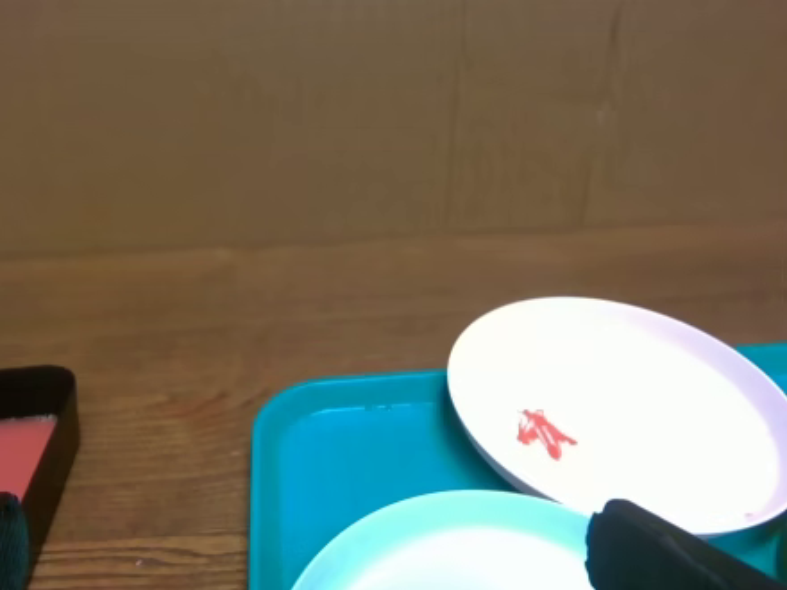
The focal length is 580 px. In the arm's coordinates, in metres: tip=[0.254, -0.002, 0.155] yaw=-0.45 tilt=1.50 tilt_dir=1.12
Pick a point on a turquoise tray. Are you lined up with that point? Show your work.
Turquoise tray: at (362, 446)
Where the gripper would land if it went straight down: below the picture
Gap right in the picture: about 0.027 m
Gap up in the picture: about 0.195 m
Picture right, in the arm's axes = (cos(yaw), sin(yaw)) = (cos(-0.45), sin(-0.45)) = (0.900, -0.435)
Picture up, in the arm's axes = (-sin(yaw), cos(yaw)) = (0.435, 0.900)
Move = gap right * picture right + gap up * picture up = 0.027 * (0.900, -0.435) + 0.195 * (0.435, 0.900) = (0.109, 0.164) m
Target = tip + move = (0.254, -0.002) + (0.109, 0.164) = (0.363, 0.162) m
Distance to move = sqrt(0.109^2 + 0.164^2) = 0.197 m
Lined up (within 0.02 m)? 0.197 >= 0.02, so no
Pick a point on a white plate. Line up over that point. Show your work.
White plate: at (616, 406)
Where the gripper would land if it went straight down: below the picture
Gap right in the picture: about 0.183 m
Gap up in the picture: about 0.213 m
Picture right, in the arm's axes = (cos(yaw), sin(yaw)) = (cos(-0.45), sin(-0.45)) = (0.900, -0.435)
Picture up, in the arm's axes = (-sin(yaw), cos(yaw)) = (0.435, 0.900)
Move = gap right * picture right + gap up * picture up = 0.183 * (0.900, -0.435) + 0.213 * (0.435, 0.900) = (0.257, 0.112) m
Target = tip + move = (0.254, -0.002) + (0.257, 0.112) = (0.511, 0.110) m
Distance to move = sqrt(0.257^2 + 0.112^2) = 0.280 m
Lined up before the move (within 0.02 m)? 0.280 >= 0.02, so no
